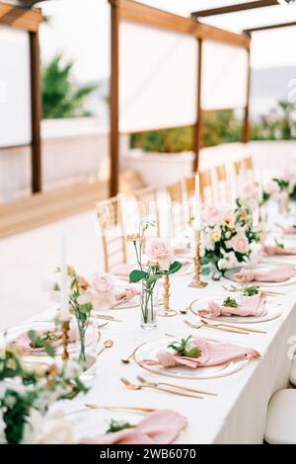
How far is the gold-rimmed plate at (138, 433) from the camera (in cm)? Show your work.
Edges: (75, 441), (177, 439)
Physical size ≈ 26.8 cm
Size in pixels = sqrt((177 - 75)^2 + (441 - 439)^2) = 102 px
Focal length ≈ 580 px
Distance from the camera = focal length * physical size / size in pixels = 580 * 26.8 / 102 = 152.4 cm
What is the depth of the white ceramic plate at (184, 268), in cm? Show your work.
Edges: (172, 274), (193, 274)
Physical size ≈ 10.6 cm
Size in pixels = 193 - 172 = 21 px
Distance from the camera = focal length * physical size / size in pixels = 580 * 10.6 / 21 = 292.8 cm
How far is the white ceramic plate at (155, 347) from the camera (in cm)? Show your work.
Edges: (139, 344), (232, 373)
Physical size ≈ 30.6 cm
Size in pixels = sqrt((232 - 139)^2 + (373 - 344)^2) = 97 px
Distance from the camera = focal length * physical size / size in pixels = 580 * 30.6 / 97 = 183.0 cm
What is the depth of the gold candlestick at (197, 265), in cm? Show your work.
Edges: (199, 230), (193, 287)
Physical size ≈ 26.7 cm
Size in pixels = sqrt((199 - 193)^2 + (287 - 230)^2) = 57 px
Distance from the camera = focal length * physical size / size in pixels = 580 * 26.7 / 57 = 271.7 cm
